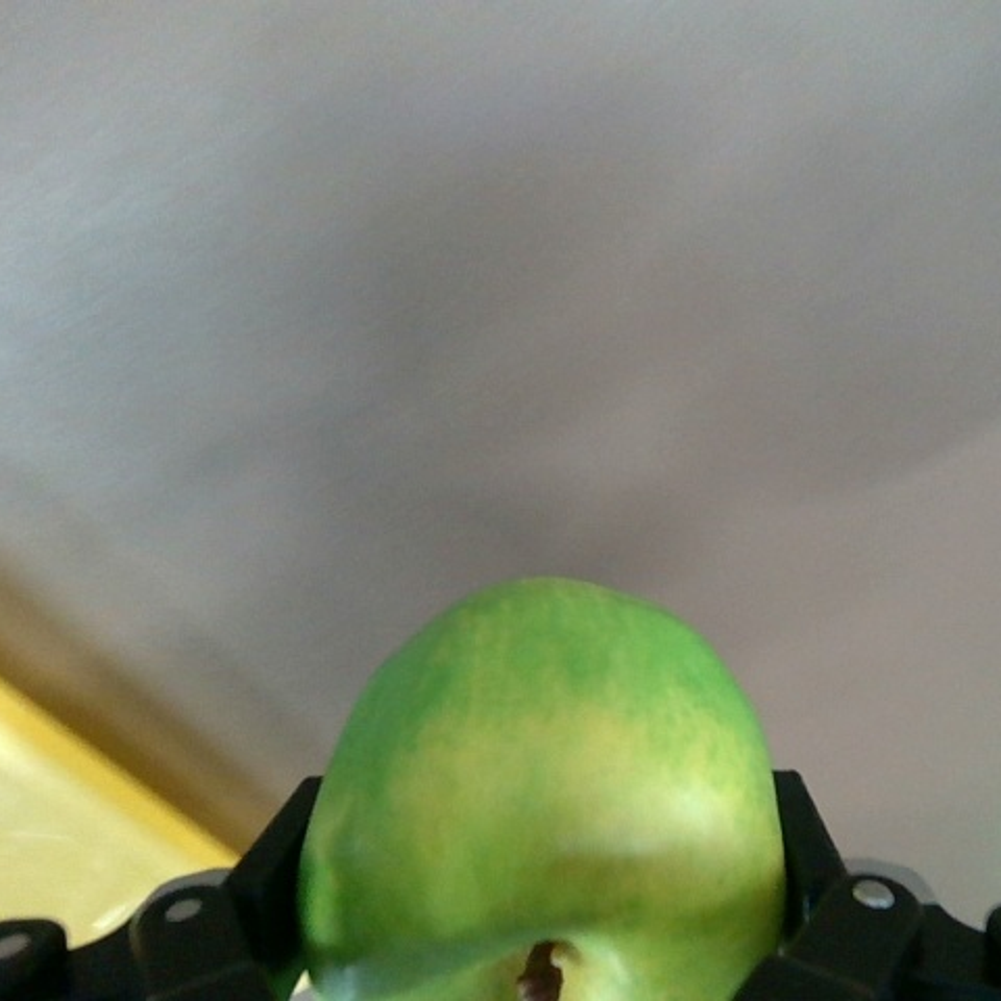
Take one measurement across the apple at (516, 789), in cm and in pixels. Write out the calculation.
Real size: about 6.6 cm
Opposite edges: (322, 789), (772, 789)
Size in the image = 772 - 322 = 450 px
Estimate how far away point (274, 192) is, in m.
0.203
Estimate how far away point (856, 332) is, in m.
0.228
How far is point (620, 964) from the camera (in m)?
0.107
